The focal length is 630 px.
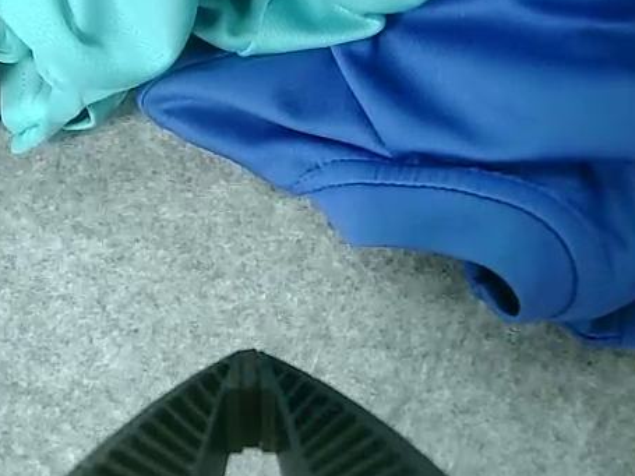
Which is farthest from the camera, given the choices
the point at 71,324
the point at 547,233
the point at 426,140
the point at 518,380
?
the point at 71,324

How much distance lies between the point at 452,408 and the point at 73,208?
142 millimetres

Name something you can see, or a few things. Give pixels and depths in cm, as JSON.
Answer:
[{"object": "blue shirt", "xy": [547, 136], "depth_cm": 15.8}]

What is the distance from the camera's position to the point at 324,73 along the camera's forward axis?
0.185 m

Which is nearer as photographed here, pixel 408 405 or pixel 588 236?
pixel 588 236

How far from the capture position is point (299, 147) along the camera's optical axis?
0.191m

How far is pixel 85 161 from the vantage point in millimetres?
213

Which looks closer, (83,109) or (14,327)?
(83,109)

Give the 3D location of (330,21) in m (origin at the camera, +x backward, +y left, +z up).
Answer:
(-0.180, -0.003, 0.061)

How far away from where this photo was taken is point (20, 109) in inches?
7.65

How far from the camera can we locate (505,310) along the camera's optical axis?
0.491ft

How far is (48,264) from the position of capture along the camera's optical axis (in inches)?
8.52

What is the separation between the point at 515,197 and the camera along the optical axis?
0.154 metres

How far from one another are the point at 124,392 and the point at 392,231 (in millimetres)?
111

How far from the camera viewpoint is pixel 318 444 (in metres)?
0.100

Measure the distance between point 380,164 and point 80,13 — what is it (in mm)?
89

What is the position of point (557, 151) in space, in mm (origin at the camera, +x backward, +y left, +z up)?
(-157, -58, 21)

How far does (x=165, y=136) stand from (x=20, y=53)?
48 millimetres
